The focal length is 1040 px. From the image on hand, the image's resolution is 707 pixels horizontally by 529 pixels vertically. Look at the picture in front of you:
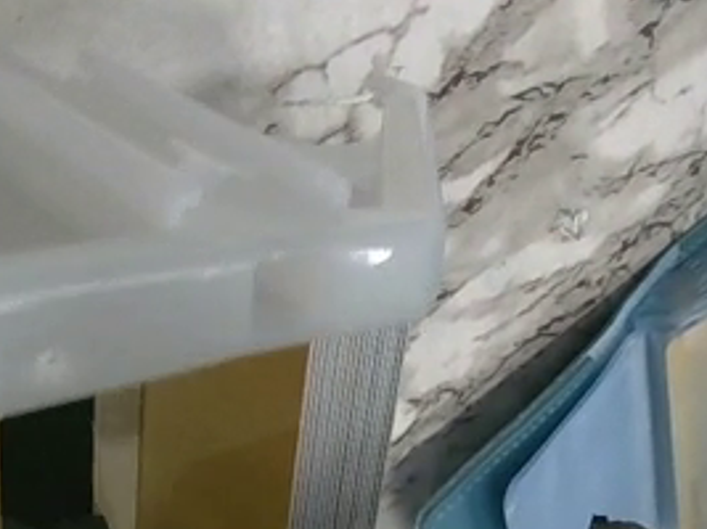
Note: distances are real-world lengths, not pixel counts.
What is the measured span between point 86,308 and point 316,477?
0.06 metres

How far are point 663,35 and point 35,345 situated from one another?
0.598ft

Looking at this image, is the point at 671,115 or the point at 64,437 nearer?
the point at 64,437

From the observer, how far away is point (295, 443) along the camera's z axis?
0.12 m

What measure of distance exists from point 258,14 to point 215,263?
3.57 inches

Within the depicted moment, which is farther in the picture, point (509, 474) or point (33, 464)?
point (509, 474)

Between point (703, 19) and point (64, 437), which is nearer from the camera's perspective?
point (64, 437)

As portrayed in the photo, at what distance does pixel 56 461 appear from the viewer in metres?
0.14

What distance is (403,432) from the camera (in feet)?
0.73

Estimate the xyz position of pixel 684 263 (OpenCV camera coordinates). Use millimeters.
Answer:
(82, 0, 258)

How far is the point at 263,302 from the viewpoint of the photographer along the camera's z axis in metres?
0.09

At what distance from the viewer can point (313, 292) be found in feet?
0.29

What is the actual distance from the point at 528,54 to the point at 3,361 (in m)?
0.15

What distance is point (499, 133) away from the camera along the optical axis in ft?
0.68

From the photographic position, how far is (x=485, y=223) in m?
0.21

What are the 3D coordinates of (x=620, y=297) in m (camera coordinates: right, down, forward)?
(0.066, 0.008, 0.254)

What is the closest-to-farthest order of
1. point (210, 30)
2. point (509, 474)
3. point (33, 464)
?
point (33, 464) < point (210, 30) < point (509, 474)

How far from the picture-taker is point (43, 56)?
0.15 m

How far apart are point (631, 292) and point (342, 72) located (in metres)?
0.11

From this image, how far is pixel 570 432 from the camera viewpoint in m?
0.23

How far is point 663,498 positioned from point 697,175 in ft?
0.29

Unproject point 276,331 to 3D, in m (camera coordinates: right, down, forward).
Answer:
(-0.007, 0.006, 0.089)

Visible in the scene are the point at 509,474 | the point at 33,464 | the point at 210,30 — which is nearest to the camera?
the point at 33,464
